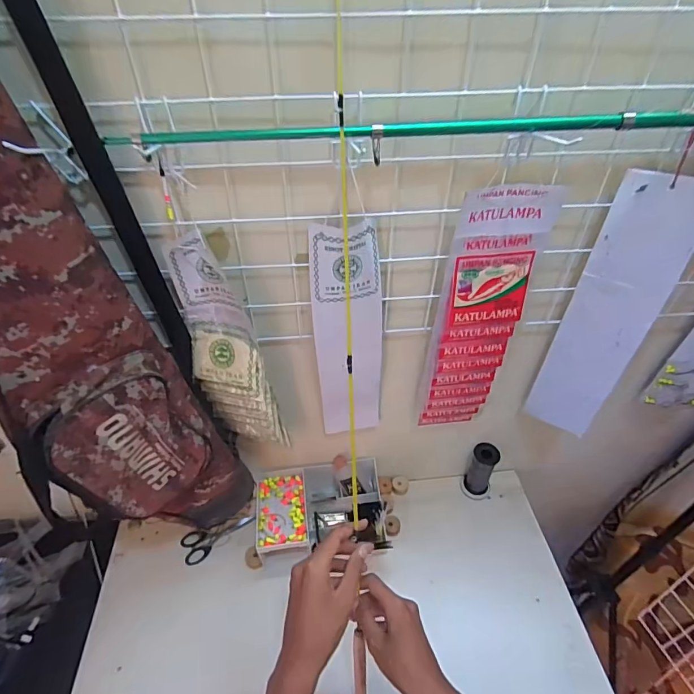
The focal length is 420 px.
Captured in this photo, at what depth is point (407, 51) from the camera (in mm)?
386

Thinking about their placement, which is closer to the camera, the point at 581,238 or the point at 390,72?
the point at 390,72

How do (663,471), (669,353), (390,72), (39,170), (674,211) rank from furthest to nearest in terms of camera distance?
(663,471) → (669,353) → (674,211) → (390,72) → (39,170)

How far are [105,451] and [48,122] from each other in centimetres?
33.6

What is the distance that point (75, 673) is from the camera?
652mm

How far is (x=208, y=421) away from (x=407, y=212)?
389mm

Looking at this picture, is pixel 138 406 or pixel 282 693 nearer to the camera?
pixel 282 693

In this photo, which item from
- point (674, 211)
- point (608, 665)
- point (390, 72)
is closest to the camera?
point (390, 72)

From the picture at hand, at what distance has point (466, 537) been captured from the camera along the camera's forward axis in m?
0.808

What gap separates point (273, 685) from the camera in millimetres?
403

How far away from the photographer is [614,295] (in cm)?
54.0

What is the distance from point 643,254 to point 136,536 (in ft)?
3.116

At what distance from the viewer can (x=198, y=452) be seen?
58.4 centimetres

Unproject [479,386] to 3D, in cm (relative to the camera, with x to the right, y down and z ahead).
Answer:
(20.9, 6.2, 66.8)

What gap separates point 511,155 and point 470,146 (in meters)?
0.043

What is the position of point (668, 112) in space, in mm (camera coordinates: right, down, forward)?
(311, -227, 410)

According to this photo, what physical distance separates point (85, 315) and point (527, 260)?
0.497m

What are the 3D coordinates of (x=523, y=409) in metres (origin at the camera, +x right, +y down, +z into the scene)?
(0.320, 0.113, 0.769)

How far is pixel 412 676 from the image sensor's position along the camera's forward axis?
1.448 feet

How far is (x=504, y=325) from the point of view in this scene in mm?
573

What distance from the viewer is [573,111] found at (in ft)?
1.409

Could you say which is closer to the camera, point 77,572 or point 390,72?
point 390,72

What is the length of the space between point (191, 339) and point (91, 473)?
191mm
